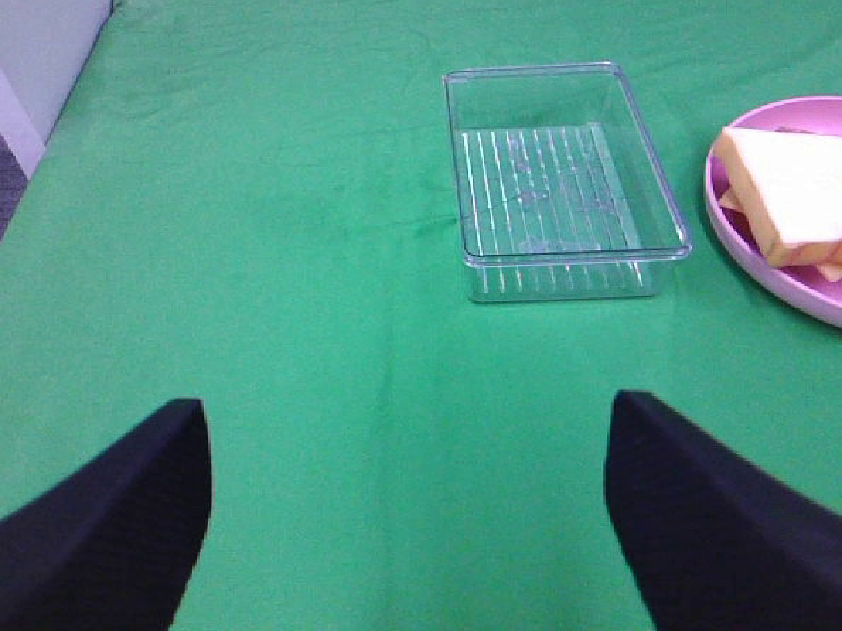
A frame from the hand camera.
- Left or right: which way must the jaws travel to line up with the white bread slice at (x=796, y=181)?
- right
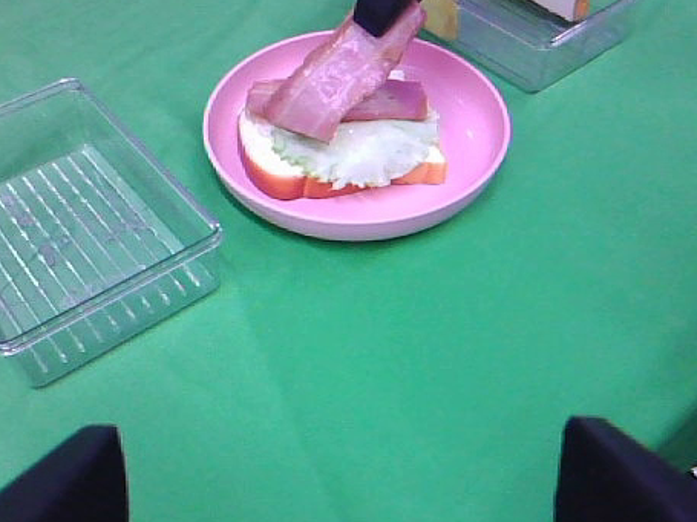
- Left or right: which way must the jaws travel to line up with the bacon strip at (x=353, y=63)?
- right
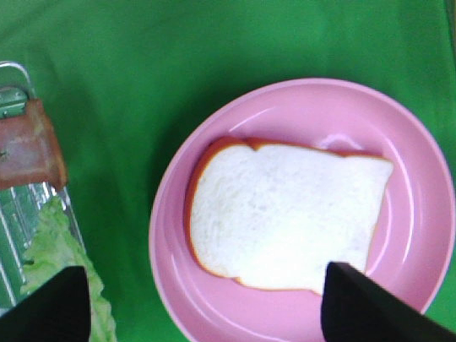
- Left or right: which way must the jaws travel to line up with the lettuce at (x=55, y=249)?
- left
